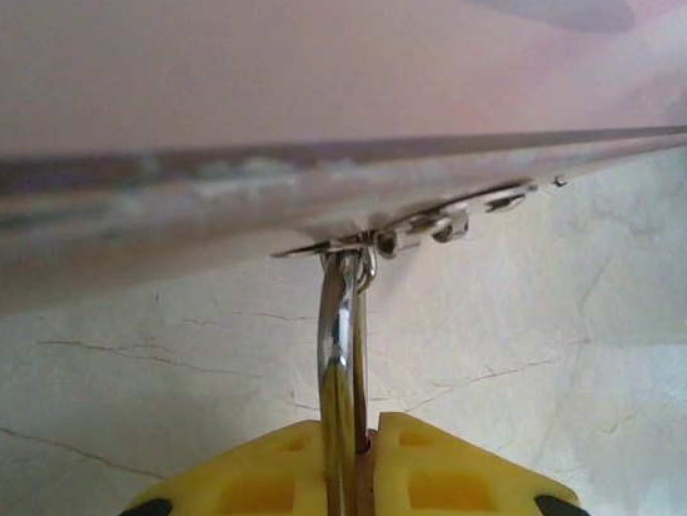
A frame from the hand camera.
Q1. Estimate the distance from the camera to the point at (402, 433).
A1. 0.081 m.

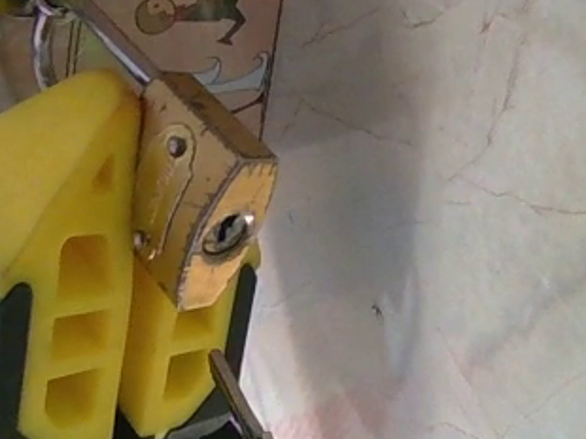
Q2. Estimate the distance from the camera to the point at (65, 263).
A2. 0.115 m.

